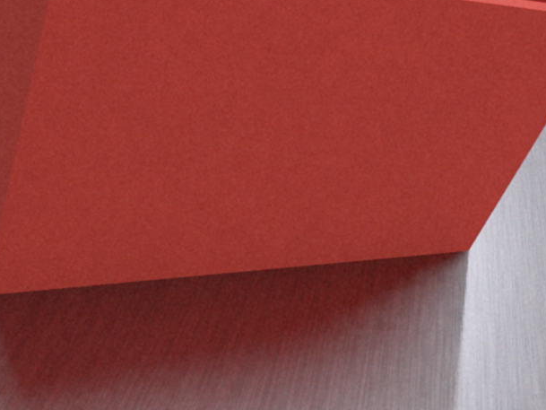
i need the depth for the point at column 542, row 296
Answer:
72.5 cm
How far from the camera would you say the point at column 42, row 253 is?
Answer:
52.0 cm
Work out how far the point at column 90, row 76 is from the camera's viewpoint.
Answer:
45.4 cm
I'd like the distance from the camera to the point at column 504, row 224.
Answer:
79.7 cm
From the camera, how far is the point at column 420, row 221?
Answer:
68.0 cm
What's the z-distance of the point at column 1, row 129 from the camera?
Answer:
48.2 cm
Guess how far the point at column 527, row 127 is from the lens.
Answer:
66.3 cm
